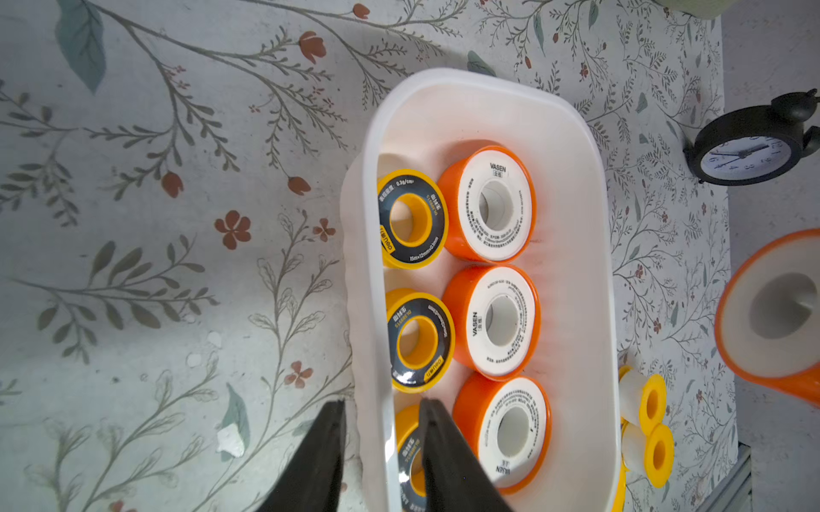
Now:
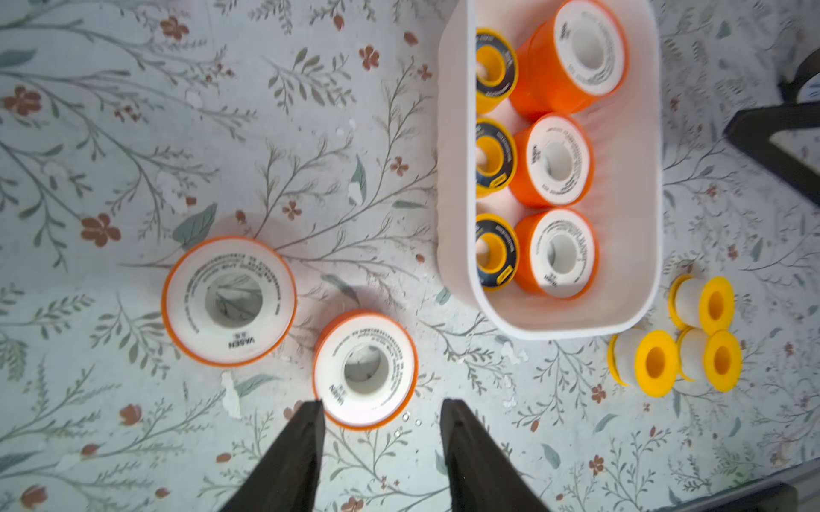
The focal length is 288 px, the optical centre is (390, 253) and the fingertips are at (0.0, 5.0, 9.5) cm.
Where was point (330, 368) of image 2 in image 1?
out of view
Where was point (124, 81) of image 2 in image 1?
out of view
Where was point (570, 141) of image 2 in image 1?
[513, 290]
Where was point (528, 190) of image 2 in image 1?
[470, 365]
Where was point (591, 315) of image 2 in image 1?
[550, 503]
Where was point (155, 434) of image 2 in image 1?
out of view
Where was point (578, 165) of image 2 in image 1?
[523, 316]
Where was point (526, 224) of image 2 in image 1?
[470, 403]
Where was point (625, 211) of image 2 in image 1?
[578, 368]
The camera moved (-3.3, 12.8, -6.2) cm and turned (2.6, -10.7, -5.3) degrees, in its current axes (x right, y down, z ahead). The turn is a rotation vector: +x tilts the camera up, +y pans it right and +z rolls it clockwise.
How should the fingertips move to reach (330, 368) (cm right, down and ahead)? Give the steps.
Same point in image 1: out of view, so can't triangulate
Depth ≈ 18.1 cm
Right of the camera ≈ -3.8 cm
Down from the camera ≈ 6.8 cm
From the fingertips = (right, down, depth) − fingertips = (-3.8, 6.8, 18.1) − (0.0, 5.0, 9.5) = (-3.8, 1.8, 8.6) cm
Would closing now pinch that exact spot? no
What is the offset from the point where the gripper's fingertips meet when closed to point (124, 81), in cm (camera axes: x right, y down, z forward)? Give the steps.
Same point in image 1: out of view, so can't triangulate
Depth ≈ 17.3 cm
Right of the camera ≈ -16.0 cm
Down from the camera ≈ -9.8 cm
From the fingertips = (right, down, depth) − fingertips = (-16.0, -9.8, 17.3) − (0.0, 5.0, 9.5) = (-16.0, -14.8, 7.8) cm
Would closing now pinch that exact spot? no
